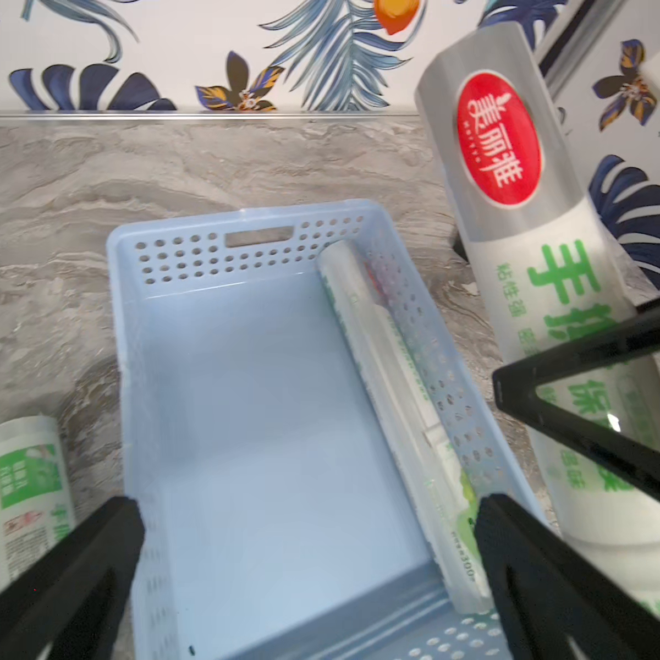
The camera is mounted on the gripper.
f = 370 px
For the tool tip to get to the light blue basket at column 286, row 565, move it 1.8 centimeters left, 19.2 centimeters down and 10.2 centimeters forward.
